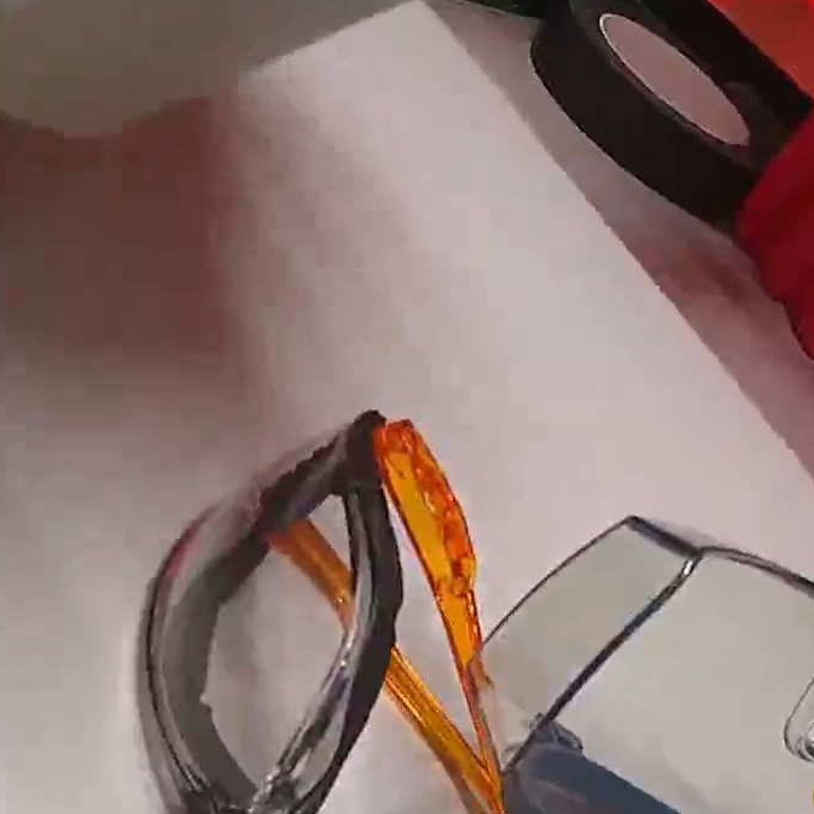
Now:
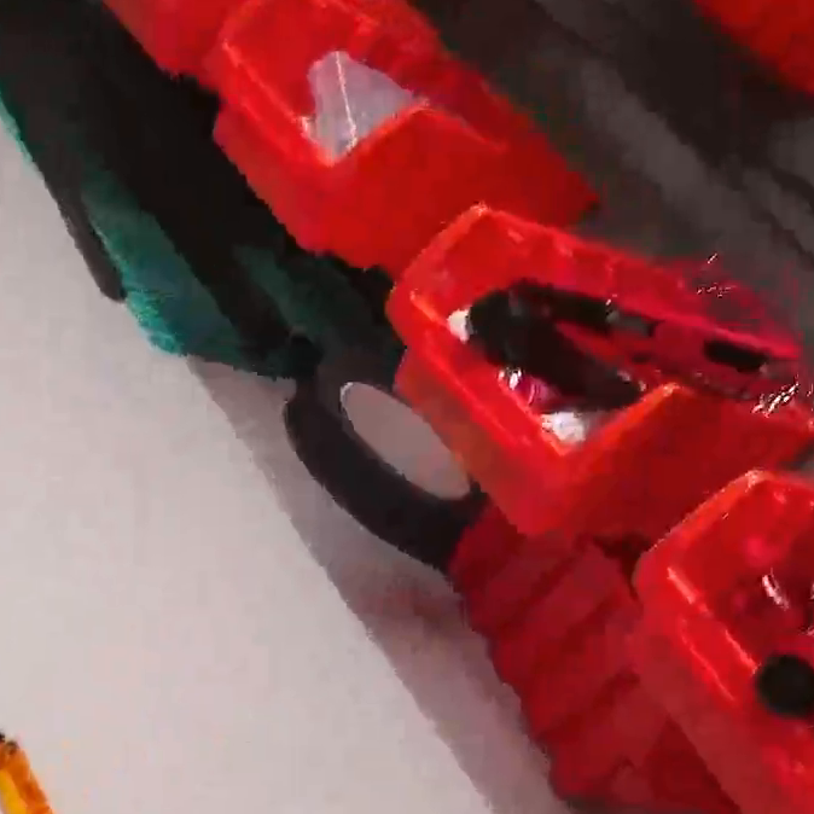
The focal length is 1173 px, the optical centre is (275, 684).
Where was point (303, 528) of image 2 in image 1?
[581, 183]
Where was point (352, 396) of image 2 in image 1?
[610, 28]
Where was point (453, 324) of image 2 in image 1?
out of view
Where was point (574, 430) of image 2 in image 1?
out of view
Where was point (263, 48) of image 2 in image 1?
out of view
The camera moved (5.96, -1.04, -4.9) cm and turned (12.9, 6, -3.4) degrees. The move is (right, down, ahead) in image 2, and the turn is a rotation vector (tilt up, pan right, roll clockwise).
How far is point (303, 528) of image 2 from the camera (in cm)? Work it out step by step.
Same point in image 1: (581, 183)
Lens distortion: too large to triangulate
Estimated depth: about 49.5 cm
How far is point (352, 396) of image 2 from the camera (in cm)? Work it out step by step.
Same point in image 1: (610, 28)
Lens distortion: too large to triangulate
Estimated depth: about 55.5 cm
